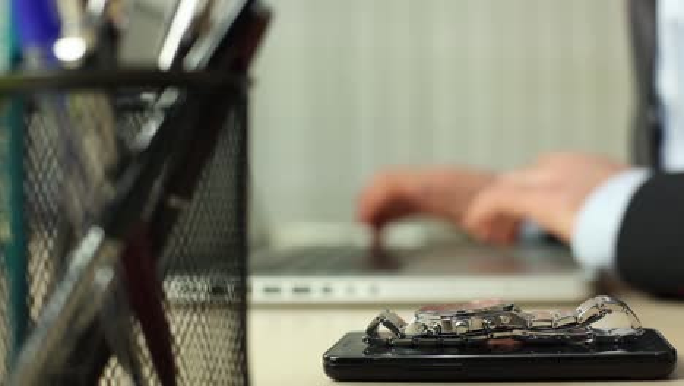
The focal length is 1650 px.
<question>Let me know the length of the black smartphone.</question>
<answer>Roughly 5.7 in</answer>
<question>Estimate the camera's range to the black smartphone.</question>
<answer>Roughly 27.0 in</answer>
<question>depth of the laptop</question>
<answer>Roughly 40.2 in</answer>
